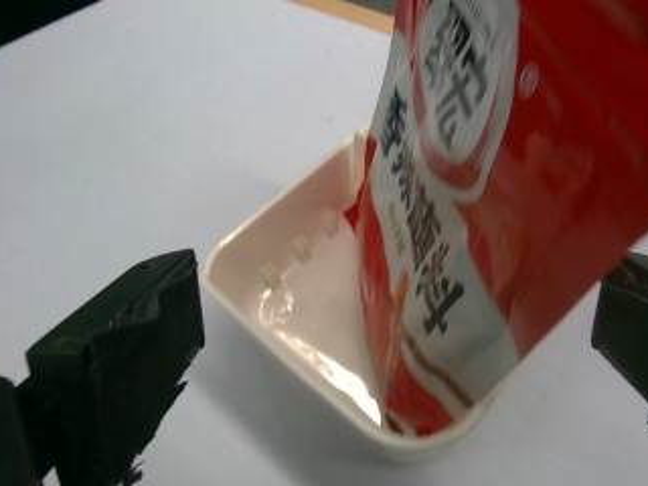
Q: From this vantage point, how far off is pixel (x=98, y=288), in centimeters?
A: 28.6
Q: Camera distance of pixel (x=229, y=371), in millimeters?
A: 242
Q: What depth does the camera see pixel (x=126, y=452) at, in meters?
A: 0.069
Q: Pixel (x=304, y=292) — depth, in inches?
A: 10.1
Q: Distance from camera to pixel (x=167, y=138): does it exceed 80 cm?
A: no
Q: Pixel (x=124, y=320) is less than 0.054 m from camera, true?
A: no
